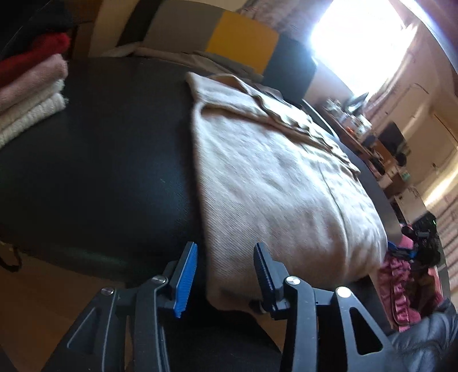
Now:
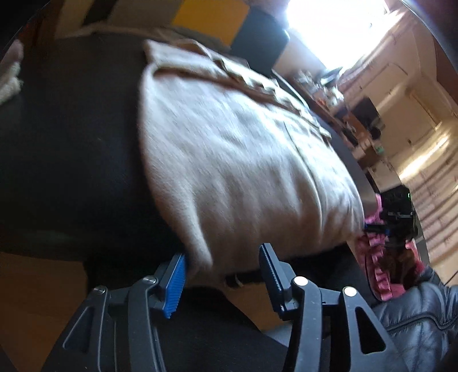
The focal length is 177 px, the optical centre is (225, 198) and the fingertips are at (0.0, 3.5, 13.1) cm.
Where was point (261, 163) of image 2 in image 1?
[297, 206]
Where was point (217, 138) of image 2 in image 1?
[261, 182]
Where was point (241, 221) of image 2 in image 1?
[277, 256]
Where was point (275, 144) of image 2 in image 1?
[309, 186]
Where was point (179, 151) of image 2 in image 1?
[230, 194]
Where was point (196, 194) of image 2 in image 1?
[242, 232]
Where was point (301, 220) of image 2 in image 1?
[330, 257]
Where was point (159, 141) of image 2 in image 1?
[214, 183]
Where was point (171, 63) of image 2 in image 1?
[216, 101]
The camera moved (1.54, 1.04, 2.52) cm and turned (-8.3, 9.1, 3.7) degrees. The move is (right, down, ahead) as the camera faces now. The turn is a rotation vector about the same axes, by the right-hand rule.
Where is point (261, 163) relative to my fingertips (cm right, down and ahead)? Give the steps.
Match in image 1: (297, 206)
Lens distortion: small
Without the rotation = (297, 206) rotated by (8.3, -9.1, -3.7) degrees = (266, 177)
Parallax in y = 177 - 163 = 14 px
Pixels from centre = 177 - 198 = -21 px
Depth = (focal length * move down - pixels from centre * move ahead) / parallax = (177 * 1.04 - (-21) * 2.52) / 14 = (184.08 - (-52.92)) / 14 = 237 / 14 = 16.9 cm
Right of the camera = (x - centre x) * depth / focal length = (261 - 225) * 16.9 / 177 = 3.4 cm
Down from the camera = (y - centre y) * depth / focal length = (163 - 198) * 16.9 / 177 = -3.3 cm
From the fingertips = (right, down, depth) - fingertips = (3.4, -3.3, 16.9) - (0.0, 3.5, 13.1) = (3.4, -6.8, 3.8) cm
Between the fingers? no
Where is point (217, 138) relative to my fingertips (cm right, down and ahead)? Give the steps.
Match in image 1: (261, 182)
Lens distortion: too large to triangulate
Estimated depth ~ 15.6 cm
Right of the camera ~ -0.8 cm
Down from the camera ~ -5.5 cm
From the fingertips = (right, down, depth) - fingertips = (-0.8, -5.5, 15.6) - (0.0, 3.5, 13.1) = (-0.8, -9.0, 2.5) cm
Between the fingers? no
